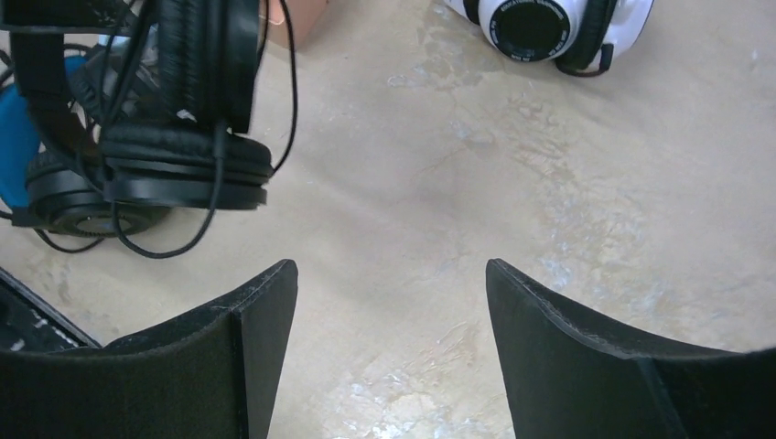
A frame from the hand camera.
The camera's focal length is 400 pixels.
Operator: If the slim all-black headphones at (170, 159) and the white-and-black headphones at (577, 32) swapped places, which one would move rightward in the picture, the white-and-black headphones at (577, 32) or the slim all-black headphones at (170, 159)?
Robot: the slim all-black headphones
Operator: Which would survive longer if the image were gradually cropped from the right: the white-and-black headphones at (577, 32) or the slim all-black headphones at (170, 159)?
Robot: the slim all-black headphones
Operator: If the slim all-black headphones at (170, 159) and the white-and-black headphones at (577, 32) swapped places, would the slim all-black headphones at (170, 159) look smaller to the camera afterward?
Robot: yes
